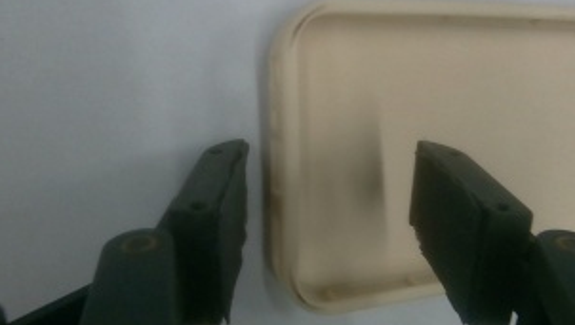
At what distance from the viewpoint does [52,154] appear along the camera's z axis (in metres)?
0.097

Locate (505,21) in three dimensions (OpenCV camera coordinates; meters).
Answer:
(0.068, -0.044, 0.125)

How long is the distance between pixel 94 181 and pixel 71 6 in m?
0.041

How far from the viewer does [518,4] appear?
0.125 m

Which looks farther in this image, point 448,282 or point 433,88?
point 433,88

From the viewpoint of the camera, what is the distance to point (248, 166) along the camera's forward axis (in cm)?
11.1

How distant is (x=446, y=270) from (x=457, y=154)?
25mm

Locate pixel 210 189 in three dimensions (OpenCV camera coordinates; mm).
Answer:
(-14, 5, 74)

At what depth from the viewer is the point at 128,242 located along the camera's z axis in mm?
65

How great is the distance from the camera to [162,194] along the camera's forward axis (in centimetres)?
10.6

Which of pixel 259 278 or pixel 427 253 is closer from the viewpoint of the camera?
pixel 427 253

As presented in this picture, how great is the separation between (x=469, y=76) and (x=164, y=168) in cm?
9.3

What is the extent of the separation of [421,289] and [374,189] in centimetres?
3.6

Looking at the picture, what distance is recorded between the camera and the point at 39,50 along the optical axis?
9.2 cm

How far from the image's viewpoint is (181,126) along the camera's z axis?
104mm

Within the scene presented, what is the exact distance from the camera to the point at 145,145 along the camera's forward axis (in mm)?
103

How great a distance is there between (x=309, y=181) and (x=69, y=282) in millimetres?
66

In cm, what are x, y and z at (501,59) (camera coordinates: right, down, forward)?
(6.7, -3.2, 12.7)

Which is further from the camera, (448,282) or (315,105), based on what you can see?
(315,105)

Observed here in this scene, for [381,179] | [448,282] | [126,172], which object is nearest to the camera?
[448,282]

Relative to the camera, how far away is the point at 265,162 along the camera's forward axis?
0.367 ft

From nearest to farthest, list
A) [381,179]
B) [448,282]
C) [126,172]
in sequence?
[448,282] < [126,172] < [381,179]
